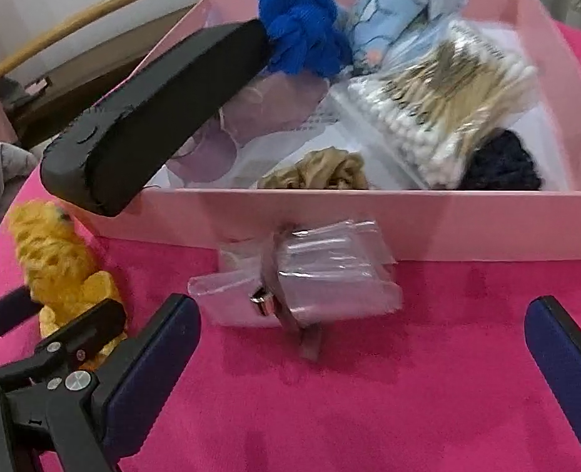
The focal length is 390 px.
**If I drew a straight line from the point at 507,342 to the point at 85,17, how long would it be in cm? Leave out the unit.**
134.5

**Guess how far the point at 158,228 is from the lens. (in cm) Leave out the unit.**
19.4

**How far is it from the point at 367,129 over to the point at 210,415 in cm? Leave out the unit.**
15.4

